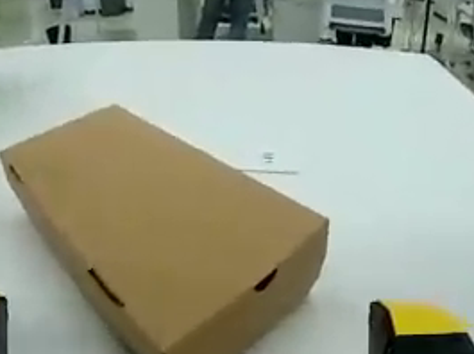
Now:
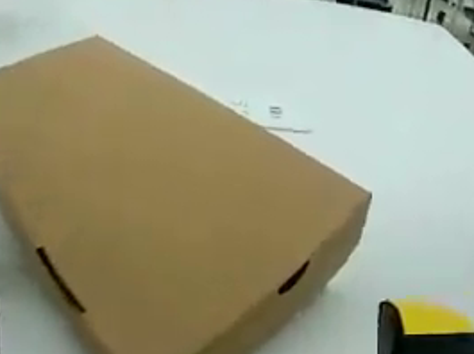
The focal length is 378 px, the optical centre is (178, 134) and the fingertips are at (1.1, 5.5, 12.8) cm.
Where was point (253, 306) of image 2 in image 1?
[239, 295]
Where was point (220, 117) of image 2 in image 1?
[207, 165]
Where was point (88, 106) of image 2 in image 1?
[111, 167]
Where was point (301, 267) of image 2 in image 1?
[270, 273]
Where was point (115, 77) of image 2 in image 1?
[129, 140]
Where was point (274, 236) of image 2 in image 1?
[251, 253]
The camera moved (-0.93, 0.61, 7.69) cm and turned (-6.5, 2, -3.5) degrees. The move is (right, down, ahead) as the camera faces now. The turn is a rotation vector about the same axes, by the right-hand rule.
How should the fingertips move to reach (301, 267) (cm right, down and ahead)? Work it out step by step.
Same point in image 1: (270, 273)
Lens distortion: large, but it has little effect on this depth
Corrected for the turn = (270, 273) rotated by (6.5, -2, 3.5) degrees = (246, 230)
Shift in x = 246 - 301 = -55 px
Pixels from centre = 246 - 178 = 68 px
Depth = (focal length * move right - pixels from centre * move ahead) / shift = (378 * (-0.93) - 68 * 7.69) / (-55) = (-351.54 - 522.92) / (-55) = -874.46 / (-55) = 15.9 cm
Right of the camera: about 5.6 cm
Down from the camera: about 6.1 cm
Offset = (right, down, depth) - fingertips = (5.6, 6.1, 15.9) - (1.1, 5.5, 12.8) = (4.5, 0.6, 3.1) cm
Between the fingers? no
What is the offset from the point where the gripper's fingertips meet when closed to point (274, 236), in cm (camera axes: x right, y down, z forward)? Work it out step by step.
Same point in image 1: (251, 253)
Lens distortion: small
Corrected for the turn = (251, 253) rotated by (6.5, -2, 3.5) degrees = (230, 210)
Shift in x = 230 - 274 = -44 px
Pixels from centre = 230 - 178 = 52 px
Depth = (focal length * move right - pixels from centre * move ahead) / shift = (378 * (-0.93) - 52 * 7.69) / (-44) = (-351.54 - 399.88) / (-44) = -751.42 / (-44) = 17.1 cm
Right of the camera: about 4.6 cm
Down from the camera: about 4.9 cm
Offset = (right, down, depth) - fingertips = (4.6, 4.9, 17.1) - (1.1, 5.5, 12.8) = (3.5, -0.6, 4.3) cm
Between the fingers? no
